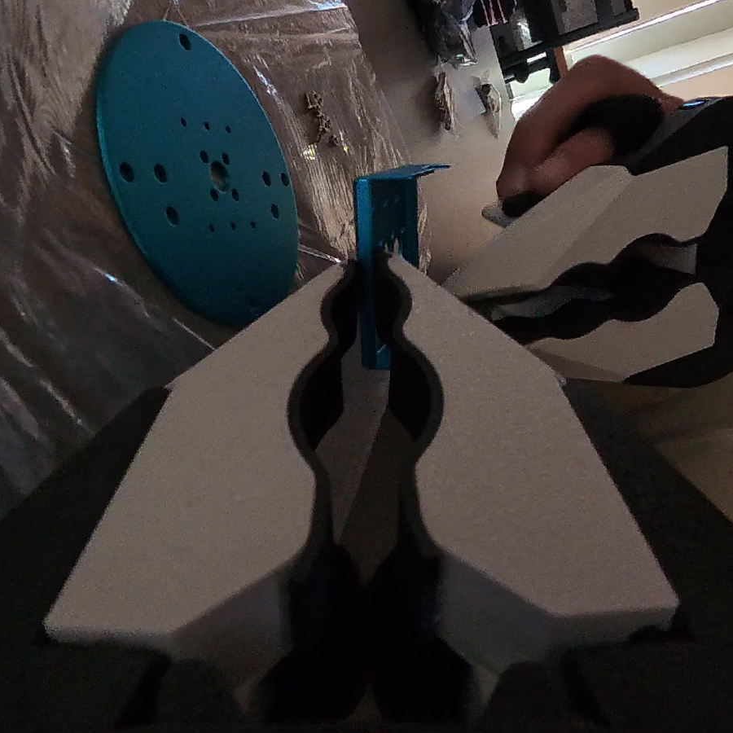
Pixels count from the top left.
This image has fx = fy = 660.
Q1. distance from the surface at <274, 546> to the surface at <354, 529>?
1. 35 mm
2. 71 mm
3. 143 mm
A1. 3

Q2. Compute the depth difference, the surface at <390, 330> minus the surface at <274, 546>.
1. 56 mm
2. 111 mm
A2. 1

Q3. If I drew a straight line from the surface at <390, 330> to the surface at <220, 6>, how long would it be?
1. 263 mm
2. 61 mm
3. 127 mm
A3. 3

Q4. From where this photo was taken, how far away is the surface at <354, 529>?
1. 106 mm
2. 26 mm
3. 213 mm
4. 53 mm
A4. 3

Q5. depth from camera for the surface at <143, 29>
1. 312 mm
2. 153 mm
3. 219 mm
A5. 2

